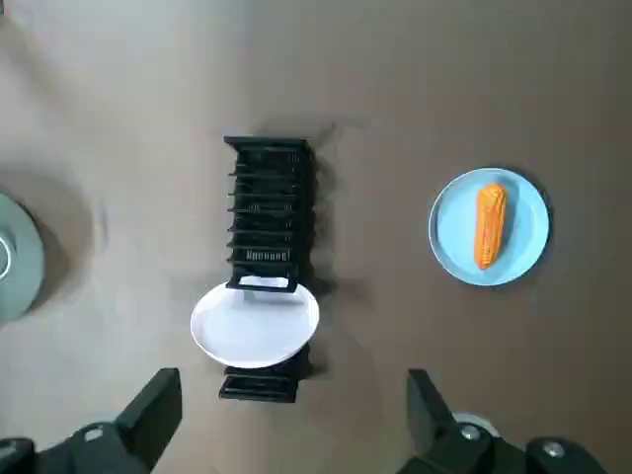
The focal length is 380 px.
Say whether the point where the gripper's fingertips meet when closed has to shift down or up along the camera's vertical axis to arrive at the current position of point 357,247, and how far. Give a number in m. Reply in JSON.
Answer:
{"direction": "up", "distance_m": 0.040}

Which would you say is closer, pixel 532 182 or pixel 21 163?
pixel 532 182

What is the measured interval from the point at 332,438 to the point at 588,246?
0.533 m

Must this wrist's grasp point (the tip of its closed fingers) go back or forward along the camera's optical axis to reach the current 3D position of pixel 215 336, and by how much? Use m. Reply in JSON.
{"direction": "forward", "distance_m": 0.388}

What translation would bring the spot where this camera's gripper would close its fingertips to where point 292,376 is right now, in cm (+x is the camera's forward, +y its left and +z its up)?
(45.5, 3.1, -16.6)

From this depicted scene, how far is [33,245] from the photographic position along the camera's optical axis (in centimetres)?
63.7

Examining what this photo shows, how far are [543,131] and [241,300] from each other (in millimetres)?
545

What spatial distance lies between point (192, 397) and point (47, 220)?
40.3cm

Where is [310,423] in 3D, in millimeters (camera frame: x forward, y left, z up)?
(666, 12, -323)

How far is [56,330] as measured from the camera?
0.684 metres

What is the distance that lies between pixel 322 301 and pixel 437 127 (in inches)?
13.35

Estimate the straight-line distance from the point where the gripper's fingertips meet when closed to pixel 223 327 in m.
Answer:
0.436

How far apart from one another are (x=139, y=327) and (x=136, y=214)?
0.654 feet

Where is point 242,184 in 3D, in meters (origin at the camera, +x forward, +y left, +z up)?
(0.595, 0.116, 0.085)

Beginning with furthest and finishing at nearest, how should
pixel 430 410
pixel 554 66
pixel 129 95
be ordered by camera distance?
1. pixel 129 95
2. pixel 554 66
3. pixel 430 410

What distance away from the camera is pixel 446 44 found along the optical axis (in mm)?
594

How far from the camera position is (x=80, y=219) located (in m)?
0.663

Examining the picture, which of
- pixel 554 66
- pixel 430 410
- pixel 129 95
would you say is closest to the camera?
pixel 430 410

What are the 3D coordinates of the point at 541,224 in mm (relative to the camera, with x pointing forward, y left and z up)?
(598, -353, 22)

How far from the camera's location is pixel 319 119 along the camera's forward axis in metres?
0.619

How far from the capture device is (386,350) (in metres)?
0.646

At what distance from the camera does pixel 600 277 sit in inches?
24.06

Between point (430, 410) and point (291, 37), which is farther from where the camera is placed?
point (291, 37)

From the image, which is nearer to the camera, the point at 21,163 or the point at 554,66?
the point at 554,66

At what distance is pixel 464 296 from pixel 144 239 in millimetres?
550

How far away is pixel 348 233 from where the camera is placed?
63.2cm

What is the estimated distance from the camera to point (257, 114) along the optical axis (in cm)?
62.5
